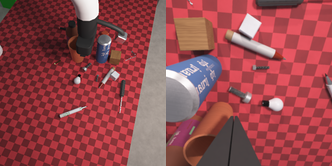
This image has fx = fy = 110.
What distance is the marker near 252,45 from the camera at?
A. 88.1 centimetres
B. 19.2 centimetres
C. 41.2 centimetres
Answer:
B
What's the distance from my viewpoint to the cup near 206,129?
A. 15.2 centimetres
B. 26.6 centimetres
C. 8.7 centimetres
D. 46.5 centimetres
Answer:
A
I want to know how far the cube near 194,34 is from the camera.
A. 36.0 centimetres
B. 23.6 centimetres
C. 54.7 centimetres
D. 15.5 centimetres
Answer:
D
